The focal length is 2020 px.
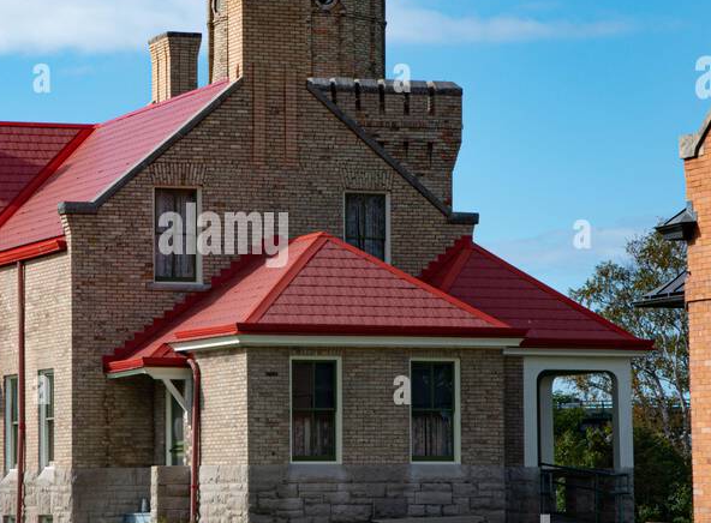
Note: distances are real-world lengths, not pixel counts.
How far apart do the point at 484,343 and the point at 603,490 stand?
420 centimetres

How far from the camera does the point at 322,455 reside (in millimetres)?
31821

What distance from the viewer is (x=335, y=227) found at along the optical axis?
120 ft

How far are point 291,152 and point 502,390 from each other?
6057mm

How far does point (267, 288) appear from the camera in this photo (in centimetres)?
3241

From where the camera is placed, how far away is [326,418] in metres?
32.0

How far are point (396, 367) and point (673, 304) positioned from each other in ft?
36.0

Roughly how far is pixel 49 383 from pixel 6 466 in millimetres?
2483

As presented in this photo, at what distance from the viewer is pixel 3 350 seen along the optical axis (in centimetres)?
3741

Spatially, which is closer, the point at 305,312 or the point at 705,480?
the point at 705,480

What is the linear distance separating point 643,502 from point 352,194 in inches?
479

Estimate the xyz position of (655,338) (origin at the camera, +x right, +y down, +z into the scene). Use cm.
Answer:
(894, 232, 6125)

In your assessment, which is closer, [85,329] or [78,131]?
[85,329]

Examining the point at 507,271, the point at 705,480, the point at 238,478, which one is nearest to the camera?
the point at 705,480

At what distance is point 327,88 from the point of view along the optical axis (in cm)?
4374

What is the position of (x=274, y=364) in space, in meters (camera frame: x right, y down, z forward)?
(-1.26, 1.59, 31.37)

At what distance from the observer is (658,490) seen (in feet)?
148

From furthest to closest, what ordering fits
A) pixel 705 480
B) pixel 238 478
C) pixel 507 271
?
pixel 507 271
pixel 238 478
pixel 705 480

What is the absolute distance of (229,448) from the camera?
31.8 meters

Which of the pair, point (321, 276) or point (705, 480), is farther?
point (321, 276)

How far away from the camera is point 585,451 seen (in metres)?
44.2

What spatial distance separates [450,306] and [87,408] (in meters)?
6.69

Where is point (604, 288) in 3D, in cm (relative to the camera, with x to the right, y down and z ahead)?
(709, 77, 5830)
